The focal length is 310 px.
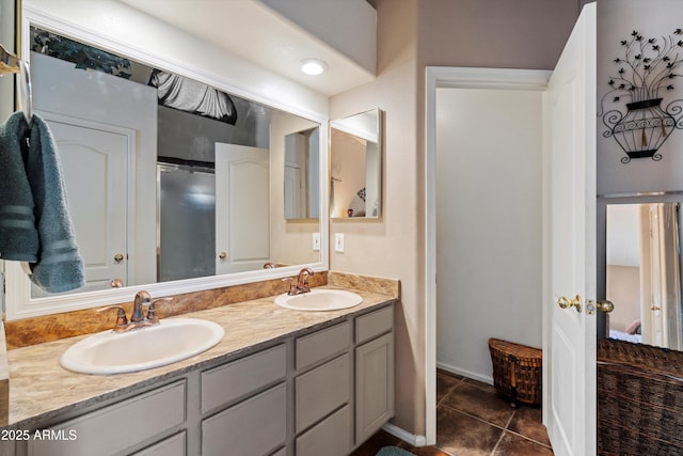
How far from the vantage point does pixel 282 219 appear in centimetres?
200

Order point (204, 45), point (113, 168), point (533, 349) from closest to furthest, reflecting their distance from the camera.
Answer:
point (113, 168), point (204, 45), point (533, 349)

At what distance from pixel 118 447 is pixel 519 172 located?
2.64 meters

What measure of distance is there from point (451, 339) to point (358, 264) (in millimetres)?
1234

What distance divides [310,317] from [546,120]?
5.68 ft

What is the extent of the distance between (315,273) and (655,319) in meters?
1.89

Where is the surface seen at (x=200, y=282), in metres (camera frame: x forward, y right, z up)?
(1.54, -0.70, -0.27)

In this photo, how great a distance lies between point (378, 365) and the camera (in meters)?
1.74

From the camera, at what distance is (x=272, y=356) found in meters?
1.20

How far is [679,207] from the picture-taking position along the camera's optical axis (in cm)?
161

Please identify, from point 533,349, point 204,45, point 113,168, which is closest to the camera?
point 113,168

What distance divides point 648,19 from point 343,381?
8.25 feet

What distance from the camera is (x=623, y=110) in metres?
1.77

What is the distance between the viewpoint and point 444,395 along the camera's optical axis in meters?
2.30

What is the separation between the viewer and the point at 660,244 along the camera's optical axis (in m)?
1.65

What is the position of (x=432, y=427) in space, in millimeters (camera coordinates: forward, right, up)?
(1789, 520, -1137)

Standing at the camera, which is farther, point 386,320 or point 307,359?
point 386,320

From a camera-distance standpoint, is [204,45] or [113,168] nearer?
[113,168]

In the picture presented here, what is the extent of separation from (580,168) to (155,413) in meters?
1.72

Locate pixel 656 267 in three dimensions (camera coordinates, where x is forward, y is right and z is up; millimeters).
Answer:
(1654, 1661, -208)

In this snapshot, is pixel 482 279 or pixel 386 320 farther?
pixel 482 279

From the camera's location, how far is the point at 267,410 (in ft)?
3.88

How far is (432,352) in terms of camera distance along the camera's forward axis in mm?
1777
